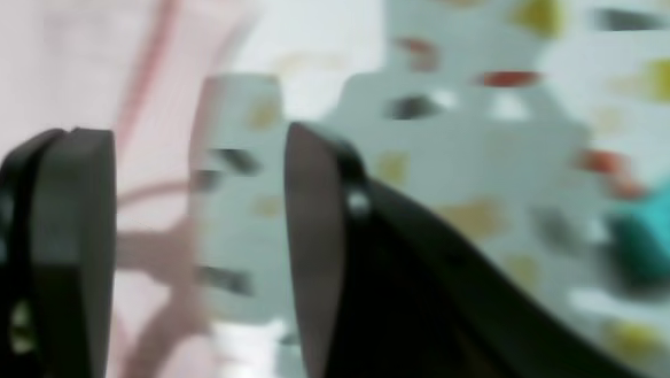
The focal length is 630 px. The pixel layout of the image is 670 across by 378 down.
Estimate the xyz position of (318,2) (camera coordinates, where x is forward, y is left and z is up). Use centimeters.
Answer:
(20.4, 0.6, 5.9)

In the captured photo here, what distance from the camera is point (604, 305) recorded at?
0.22 meters

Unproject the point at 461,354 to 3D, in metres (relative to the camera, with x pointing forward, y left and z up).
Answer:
(0.072, -0.013, -0.018)

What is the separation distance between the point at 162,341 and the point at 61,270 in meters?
0.13

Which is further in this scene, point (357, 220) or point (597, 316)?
point (597, 316)

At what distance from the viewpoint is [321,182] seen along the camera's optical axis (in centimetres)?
9.9

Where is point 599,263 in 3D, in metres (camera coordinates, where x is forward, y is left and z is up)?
(0.216, -0.078, -0.023)

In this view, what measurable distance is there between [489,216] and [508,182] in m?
0.01

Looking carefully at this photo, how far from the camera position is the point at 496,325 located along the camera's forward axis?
72 millimetres

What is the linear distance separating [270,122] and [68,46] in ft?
0.22

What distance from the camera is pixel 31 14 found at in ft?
0.58

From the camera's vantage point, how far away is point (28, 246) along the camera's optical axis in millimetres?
78

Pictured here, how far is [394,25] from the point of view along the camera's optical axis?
20.7 cm

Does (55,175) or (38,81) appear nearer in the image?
(55,175)

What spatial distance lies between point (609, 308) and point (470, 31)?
95mm

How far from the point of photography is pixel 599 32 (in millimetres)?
212

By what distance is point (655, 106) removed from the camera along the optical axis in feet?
0.70

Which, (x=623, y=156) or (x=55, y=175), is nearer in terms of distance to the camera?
(x=55, y=175)

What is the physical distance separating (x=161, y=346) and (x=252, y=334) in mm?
31

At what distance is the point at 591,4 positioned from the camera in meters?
0.21

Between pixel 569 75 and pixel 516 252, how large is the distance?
56 millimetres
